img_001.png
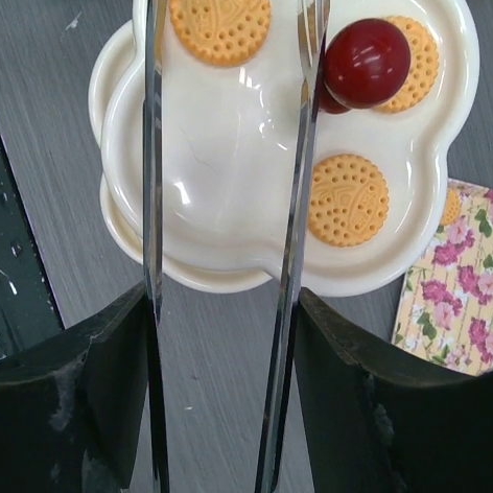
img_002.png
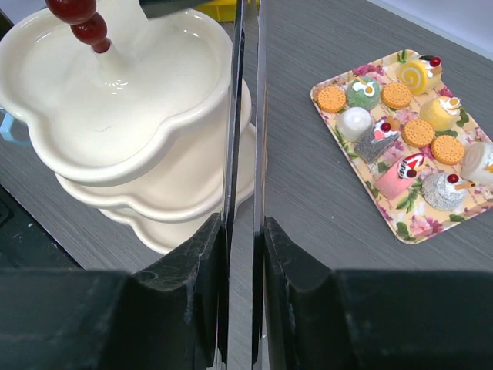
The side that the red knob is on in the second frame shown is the left.
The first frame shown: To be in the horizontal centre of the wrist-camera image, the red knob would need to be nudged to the left.
